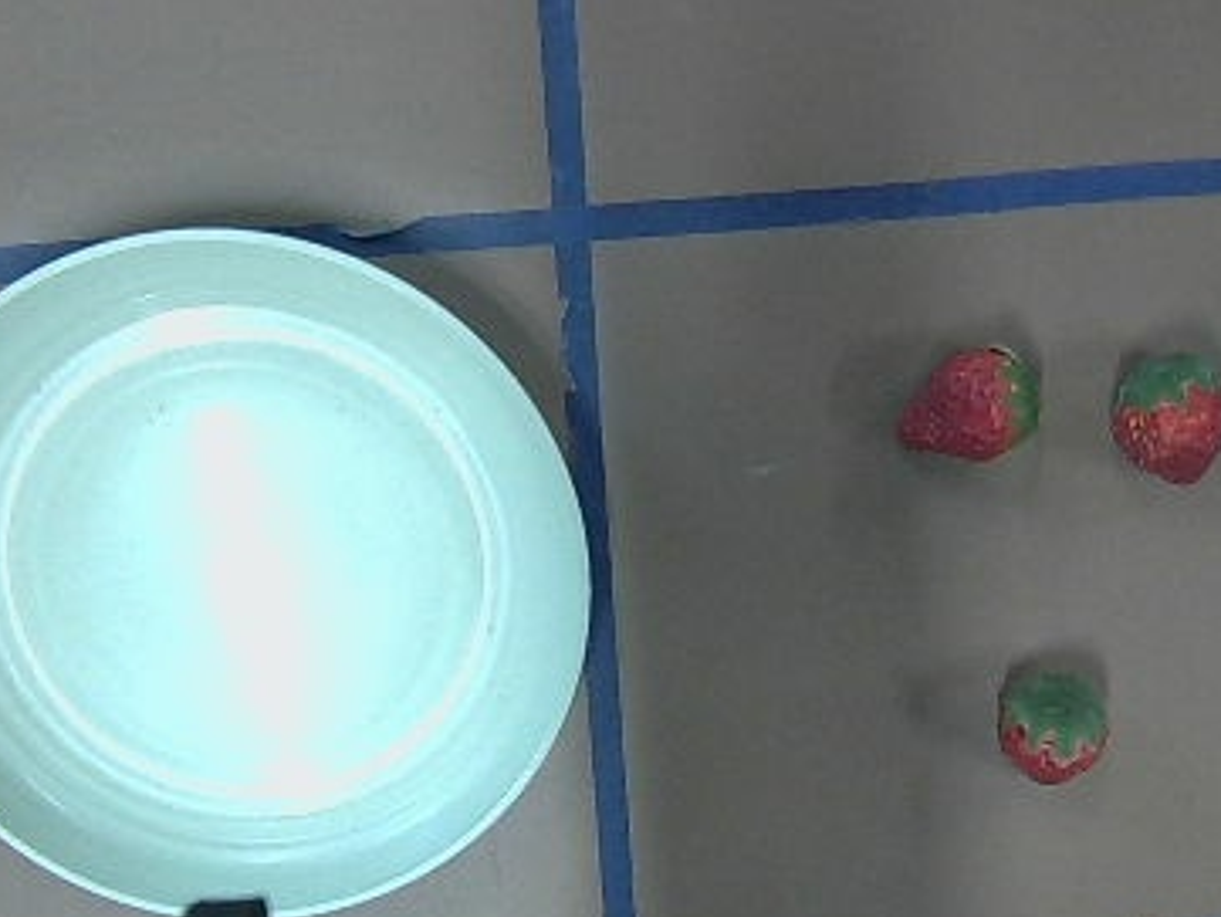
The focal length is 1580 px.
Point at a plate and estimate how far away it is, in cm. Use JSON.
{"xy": [224, 576], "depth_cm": 45.1}
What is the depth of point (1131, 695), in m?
0.480
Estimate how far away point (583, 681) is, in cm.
47.0
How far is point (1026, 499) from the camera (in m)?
0.462
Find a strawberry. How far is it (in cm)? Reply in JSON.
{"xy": [979, 407], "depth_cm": 42.6}
